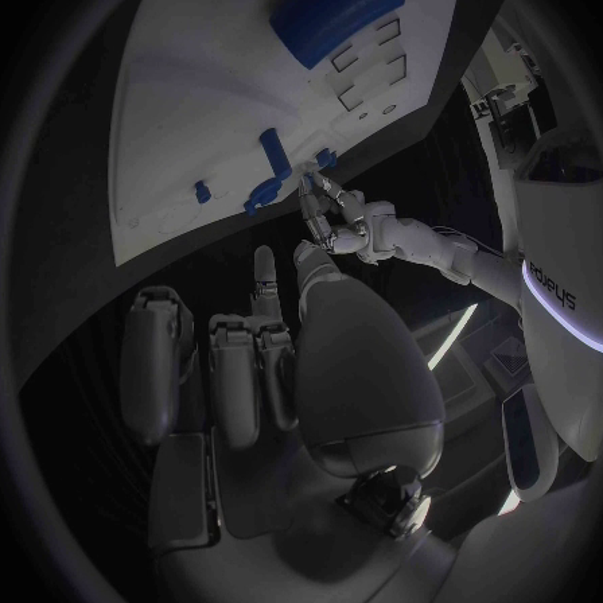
In this image, is the point at (292, 195) over 1 m away from the camera?
[1] Yes [2] No
2

Work out how far the point at (240, 115) is from the camera's viewpoint.
[1] 0.18 m [2] 0.05 m [3] 0.03 m [4] 0.10 m
4

From the camera's point of view, which is nearer: the point at (256, 136) or the point at (421, 123)?
[1] the point at (256, 136) [2] the point at (421, 123)
1

Is the point at (207, 195) or the point at (283, 190) the nearer one?
[1] the point at (207, 195) [2] the point at (283, 190)
1

Give me the depth of the point at (378, 135).
[1] 0.32 m [2] 0.07 m [3] 0.03 m [4] 0.15 m
1

What's the length of the vector from the point at (240, 115) to the point at (378, 135)?
[1] 0.37 m [2] 0.74 m
1

